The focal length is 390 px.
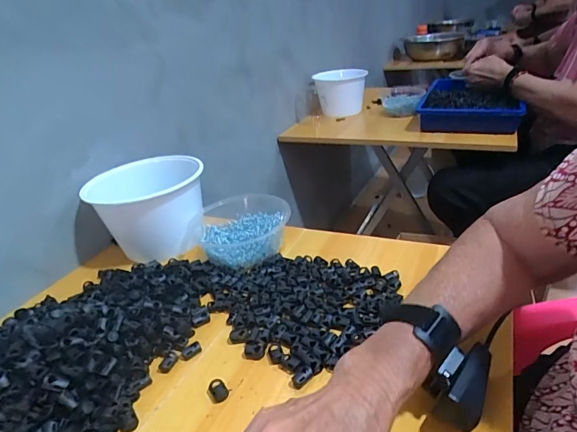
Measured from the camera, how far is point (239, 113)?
964 mm

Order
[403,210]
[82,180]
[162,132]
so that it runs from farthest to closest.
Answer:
[403,210] > [162,132] > [82,180]

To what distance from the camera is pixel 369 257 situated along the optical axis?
0.518 m

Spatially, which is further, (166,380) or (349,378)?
(166,380)

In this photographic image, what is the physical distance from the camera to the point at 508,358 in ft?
1.127

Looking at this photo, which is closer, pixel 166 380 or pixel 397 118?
pixel 166 380

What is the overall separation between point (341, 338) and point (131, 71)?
1.919ft

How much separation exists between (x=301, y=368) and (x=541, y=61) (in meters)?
1.160

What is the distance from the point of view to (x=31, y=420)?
356mm

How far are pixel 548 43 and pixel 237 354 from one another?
46.44 inches

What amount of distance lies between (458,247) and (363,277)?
0.513 feet

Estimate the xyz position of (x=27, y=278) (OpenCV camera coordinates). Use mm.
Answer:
(-346, 84, 562)

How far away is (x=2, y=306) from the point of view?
1.749 ft

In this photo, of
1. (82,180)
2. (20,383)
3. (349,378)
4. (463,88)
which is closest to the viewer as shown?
(349,378)

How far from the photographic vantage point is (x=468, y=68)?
3.157 ft

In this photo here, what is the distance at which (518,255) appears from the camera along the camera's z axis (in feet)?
1.060

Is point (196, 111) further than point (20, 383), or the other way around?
point (196, 111)

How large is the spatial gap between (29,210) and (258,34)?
70.7 centimetres

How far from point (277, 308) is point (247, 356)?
0.226 feet

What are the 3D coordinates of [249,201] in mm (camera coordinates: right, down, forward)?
(-60, -23, 623)

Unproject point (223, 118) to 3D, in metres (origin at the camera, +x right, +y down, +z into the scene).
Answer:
(-0.147, -0.224, 0.922)

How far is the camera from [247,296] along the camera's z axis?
48.5 cm

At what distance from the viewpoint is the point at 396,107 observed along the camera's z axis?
1.093 meters
